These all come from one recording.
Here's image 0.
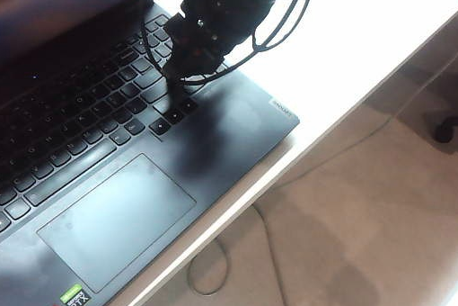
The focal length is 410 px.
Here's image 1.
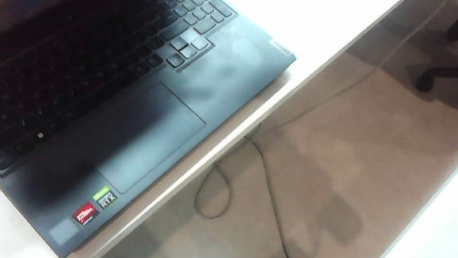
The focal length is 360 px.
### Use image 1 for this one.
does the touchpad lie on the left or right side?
left

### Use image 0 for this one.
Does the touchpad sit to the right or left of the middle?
left

